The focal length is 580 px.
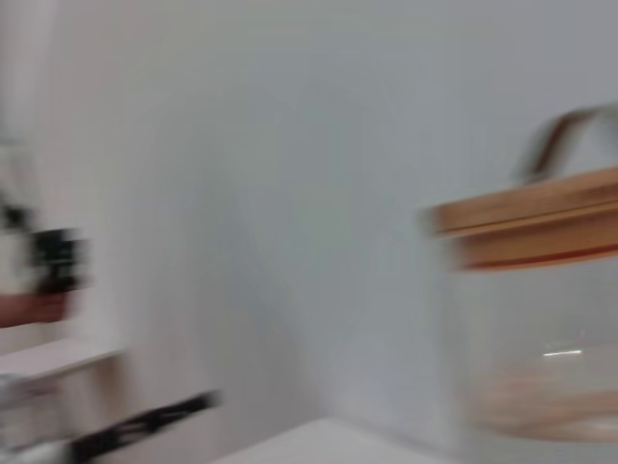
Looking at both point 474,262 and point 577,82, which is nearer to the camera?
point 474,262

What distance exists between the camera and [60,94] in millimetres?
2008

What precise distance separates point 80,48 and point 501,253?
1.749m

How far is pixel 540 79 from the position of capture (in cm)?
55.3

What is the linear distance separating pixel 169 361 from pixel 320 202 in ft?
2.956

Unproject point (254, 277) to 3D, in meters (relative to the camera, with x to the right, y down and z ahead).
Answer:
(-0.117, 0.085, 1.115)

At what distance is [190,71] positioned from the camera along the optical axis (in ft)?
3.817

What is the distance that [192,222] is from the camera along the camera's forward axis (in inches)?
51.39

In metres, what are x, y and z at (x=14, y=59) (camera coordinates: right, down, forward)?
(-1.211, -0.699, 2.369)

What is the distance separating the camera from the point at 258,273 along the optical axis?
1.097 m

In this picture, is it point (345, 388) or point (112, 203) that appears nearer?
point (345, 388)

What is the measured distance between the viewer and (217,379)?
1.342 metres

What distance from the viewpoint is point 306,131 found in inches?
34.79

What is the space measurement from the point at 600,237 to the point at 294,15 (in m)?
0.708

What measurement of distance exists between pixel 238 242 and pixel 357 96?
468 mm

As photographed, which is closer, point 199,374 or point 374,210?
point 374,210

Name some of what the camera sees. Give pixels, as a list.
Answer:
- glass jar [541, 329]

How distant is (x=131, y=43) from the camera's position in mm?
1393
